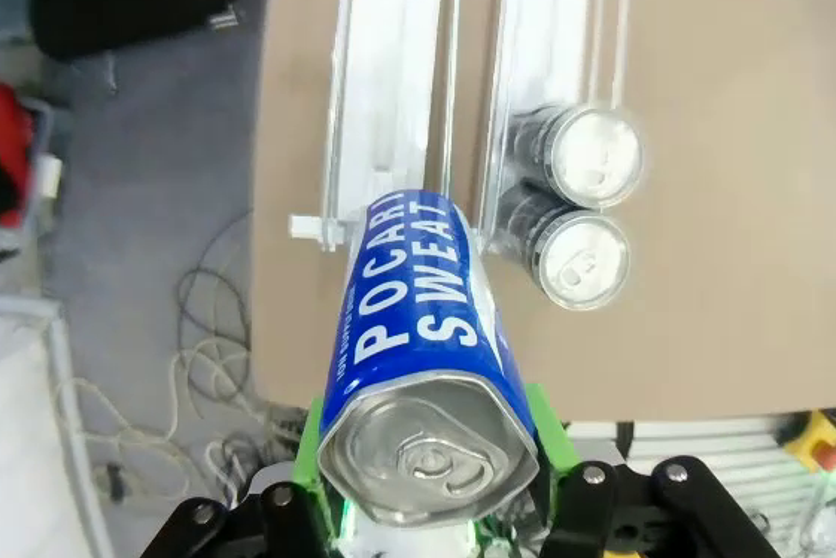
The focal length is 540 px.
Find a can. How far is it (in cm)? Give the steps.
Position in the image: (580, 151)
Endpoints: (576, 106), (576, 205)
Apparent span = 205 - 106 = 99 px
Real span ~ 5.2 cm
Depth = focal length * real span / apparent span = 540 * 5.2 / 99 = 28.4 cm
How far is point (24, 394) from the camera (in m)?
1.235
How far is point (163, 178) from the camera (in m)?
1.307
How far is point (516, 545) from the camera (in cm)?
61.9
